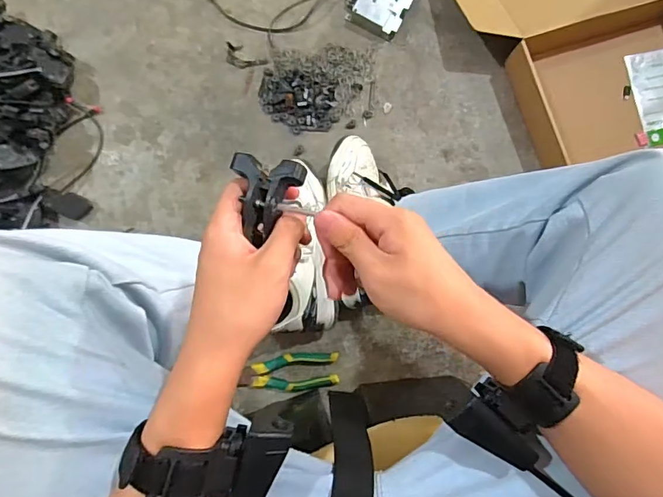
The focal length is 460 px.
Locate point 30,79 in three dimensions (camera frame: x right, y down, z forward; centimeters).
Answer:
(-45.9, -26.5, 77.3)

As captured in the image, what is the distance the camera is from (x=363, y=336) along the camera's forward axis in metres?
0.806

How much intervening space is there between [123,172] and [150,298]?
450 mm

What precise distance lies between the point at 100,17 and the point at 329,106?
0.417 metres

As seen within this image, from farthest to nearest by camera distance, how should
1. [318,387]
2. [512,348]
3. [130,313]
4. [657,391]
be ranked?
[318,387]
[130,313]
[657,391]
[512,348]

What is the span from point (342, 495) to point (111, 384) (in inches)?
7.18

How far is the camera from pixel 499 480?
0.347 meters

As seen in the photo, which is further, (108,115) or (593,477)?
(108,115)

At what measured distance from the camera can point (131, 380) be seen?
351 mm

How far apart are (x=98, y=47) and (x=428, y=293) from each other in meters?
0.796

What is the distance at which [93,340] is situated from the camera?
35.5cm

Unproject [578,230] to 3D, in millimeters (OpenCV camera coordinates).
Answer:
(213, -15, 373)

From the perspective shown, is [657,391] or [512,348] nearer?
[512,348]

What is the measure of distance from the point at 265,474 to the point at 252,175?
0.199 metres

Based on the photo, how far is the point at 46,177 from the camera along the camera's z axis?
0.812 meters

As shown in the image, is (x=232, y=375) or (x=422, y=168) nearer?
(x=232, y=375)

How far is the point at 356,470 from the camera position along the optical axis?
1.198ft

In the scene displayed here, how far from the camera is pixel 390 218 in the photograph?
297 millimetres

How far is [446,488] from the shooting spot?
1.144ft

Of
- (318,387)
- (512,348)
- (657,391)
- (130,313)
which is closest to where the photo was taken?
(512,348)

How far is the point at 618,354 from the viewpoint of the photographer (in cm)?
32.9

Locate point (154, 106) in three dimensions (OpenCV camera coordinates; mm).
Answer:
(-291, -240, 813)

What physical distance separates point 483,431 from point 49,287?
0.319 metres
